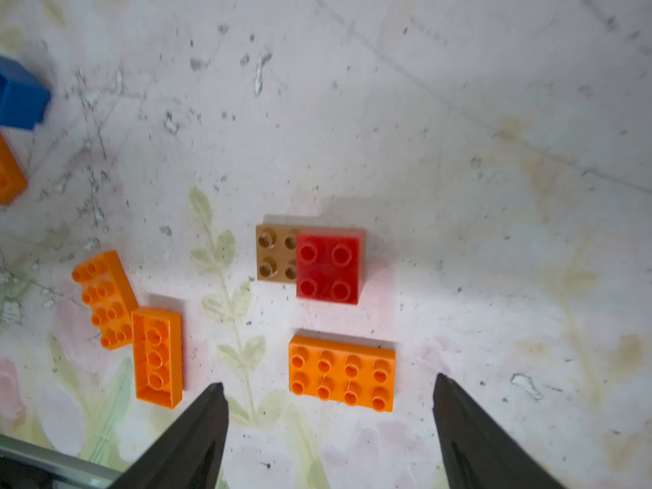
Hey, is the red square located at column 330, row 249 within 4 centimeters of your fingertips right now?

no

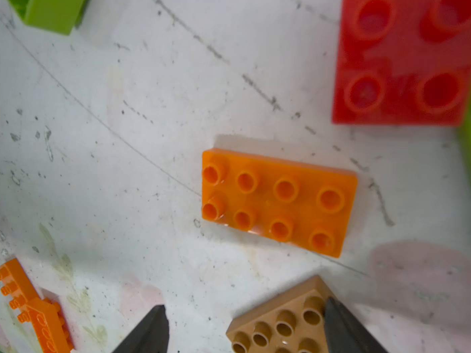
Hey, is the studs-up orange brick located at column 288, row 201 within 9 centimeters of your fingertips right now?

yes

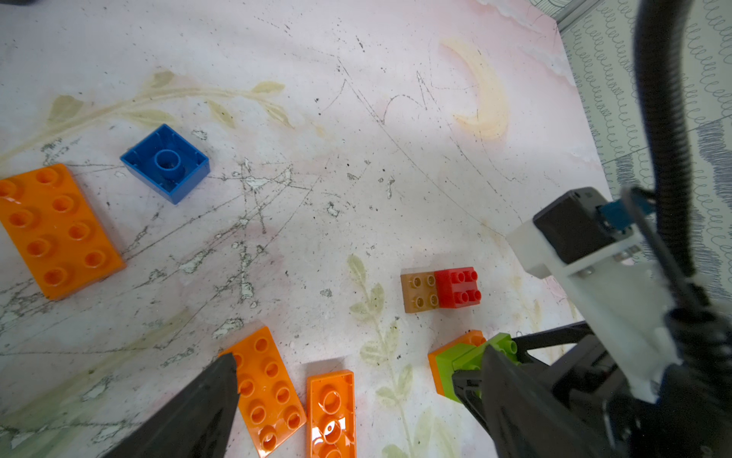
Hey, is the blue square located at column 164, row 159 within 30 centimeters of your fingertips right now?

yes

